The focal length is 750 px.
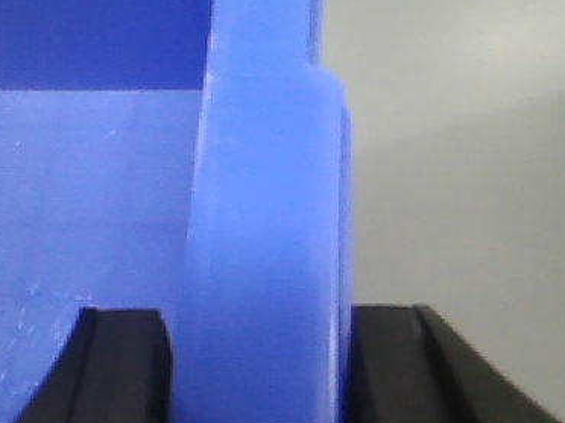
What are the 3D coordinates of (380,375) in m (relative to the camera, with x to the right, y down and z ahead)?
(0.013, 0.021, 0.102)

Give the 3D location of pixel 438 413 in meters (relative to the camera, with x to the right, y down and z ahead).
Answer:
(0.019, 0.025, 0.096)

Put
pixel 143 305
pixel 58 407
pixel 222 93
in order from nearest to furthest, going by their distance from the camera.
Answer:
pixel 58 407, pixel 222 93, pixel 143 305

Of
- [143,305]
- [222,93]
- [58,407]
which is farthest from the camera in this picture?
[143,305]

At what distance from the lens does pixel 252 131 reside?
0.375 ft

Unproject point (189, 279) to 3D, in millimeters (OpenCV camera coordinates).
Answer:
(-14, 10, 110)

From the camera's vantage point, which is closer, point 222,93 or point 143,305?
point 222,93

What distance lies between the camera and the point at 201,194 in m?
0.117

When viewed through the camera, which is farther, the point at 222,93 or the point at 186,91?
the point at 186,91

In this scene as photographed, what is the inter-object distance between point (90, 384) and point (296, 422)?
27 mm

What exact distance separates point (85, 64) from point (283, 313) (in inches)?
8.73

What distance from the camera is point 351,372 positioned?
10.6 centimetres

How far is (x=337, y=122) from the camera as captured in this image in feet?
0.387

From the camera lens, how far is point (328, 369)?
0.335 ft

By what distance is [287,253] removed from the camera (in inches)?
4.34

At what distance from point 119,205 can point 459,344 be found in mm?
210

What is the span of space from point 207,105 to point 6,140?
22.0 cm

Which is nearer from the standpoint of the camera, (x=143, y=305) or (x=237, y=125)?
(x=237, y=125)

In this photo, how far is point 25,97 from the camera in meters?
0.318

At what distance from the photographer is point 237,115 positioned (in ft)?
0.376

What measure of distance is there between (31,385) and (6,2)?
0.457ft

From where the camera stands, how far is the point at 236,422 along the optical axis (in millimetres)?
101

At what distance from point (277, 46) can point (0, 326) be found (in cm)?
20.2
